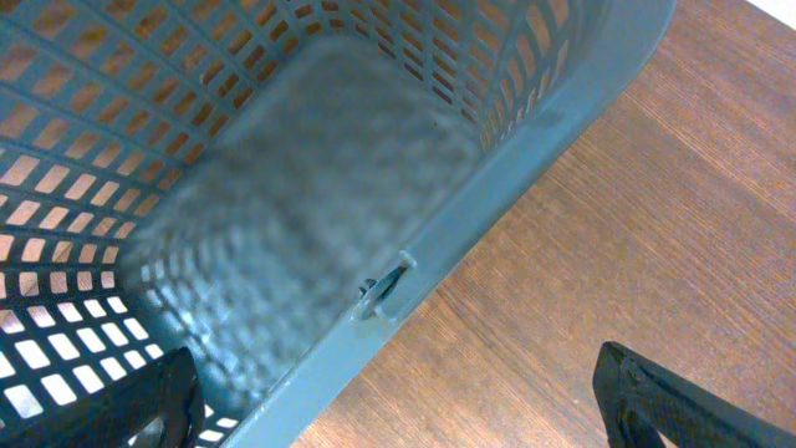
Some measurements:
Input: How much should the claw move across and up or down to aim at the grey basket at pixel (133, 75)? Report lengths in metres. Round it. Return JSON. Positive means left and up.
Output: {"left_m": 0.19, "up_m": 0.04}
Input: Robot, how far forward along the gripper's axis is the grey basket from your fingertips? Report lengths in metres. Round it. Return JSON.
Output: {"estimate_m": 0.24}
